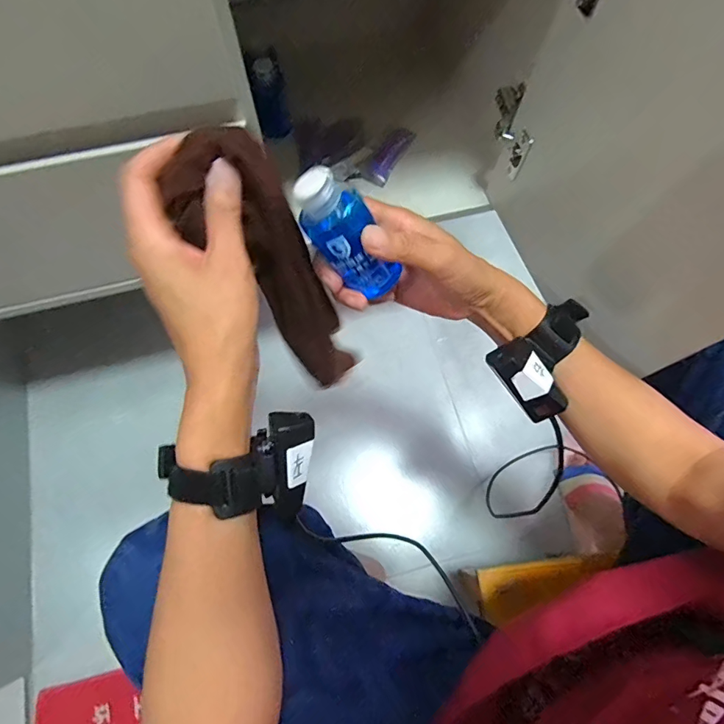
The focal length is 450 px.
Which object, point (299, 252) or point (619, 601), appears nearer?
point (299, 252)

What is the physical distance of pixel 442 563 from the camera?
76.6 cm

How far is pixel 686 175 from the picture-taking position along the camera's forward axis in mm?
338

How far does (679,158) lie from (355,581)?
43.4 centimetres

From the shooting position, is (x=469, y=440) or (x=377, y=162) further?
(x=469, y=440)

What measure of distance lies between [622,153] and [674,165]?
58mm

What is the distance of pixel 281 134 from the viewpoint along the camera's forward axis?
1.970ft

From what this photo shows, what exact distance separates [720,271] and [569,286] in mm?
164

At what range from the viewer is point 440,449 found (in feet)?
2.847

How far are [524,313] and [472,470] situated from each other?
0.548 metres

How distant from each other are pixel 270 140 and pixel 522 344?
45.1 centimetres

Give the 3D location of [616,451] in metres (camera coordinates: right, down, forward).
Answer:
(0.214, 0.075, 0.376)

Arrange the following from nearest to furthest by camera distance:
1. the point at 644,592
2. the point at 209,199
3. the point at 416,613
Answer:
the point at 209,199 < the point at 644,592 < the point at 416,613

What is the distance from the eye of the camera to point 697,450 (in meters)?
0.352

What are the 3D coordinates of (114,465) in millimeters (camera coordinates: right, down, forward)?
(-468, 195, 848)

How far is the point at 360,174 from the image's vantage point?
24.27 inches

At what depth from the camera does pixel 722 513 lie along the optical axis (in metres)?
0.312

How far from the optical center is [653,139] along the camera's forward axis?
0.359 m

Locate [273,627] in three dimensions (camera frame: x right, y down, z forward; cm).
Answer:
(-5.9, 17.6, 29.7)

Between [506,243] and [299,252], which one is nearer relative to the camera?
[299,252]

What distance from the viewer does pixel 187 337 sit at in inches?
10.25

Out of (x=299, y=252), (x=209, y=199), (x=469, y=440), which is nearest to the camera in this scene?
(x=209, y=199)

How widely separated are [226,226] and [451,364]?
667 millimetres
